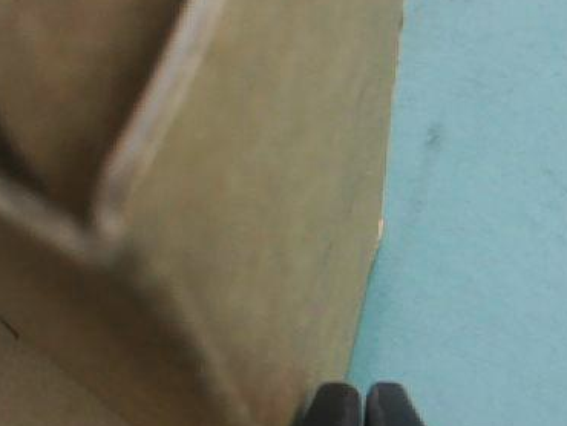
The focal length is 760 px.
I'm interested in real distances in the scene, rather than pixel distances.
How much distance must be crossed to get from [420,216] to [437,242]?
0.034 ft

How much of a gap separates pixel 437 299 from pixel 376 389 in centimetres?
12.2

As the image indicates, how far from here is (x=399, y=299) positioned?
0.231 meters

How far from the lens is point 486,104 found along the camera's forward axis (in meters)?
0.256

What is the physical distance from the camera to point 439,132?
253 mm

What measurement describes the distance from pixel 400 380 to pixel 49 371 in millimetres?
102

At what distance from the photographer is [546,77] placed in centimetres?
25.9

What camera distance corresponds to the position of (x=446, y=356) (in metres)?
0.223

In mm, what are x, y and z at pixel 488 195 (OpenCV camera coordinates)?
(67, -6, 243)

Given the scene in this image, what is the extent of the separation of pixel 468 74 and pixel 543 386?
0.110 metres

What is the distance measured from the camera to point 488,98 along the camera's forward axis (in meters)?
0.257

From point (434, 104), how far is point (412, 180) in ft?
0.097

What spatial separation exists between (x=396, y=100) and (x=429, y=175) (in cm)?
3.0

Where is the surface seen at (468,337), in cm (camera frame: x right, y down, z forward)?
(5.6, 3.8, 22.5)

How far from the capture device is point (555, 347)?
0.222 metres

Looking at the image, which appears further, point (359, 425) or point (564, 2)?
point (564, 2)

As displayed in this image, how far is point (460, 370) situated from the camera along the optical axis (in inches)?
8.71

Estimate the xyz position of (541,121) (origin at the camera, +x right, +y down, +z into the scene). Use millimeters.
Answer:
(88, -31, 252)

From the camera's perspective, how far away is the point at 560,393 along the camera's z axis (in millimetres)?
217
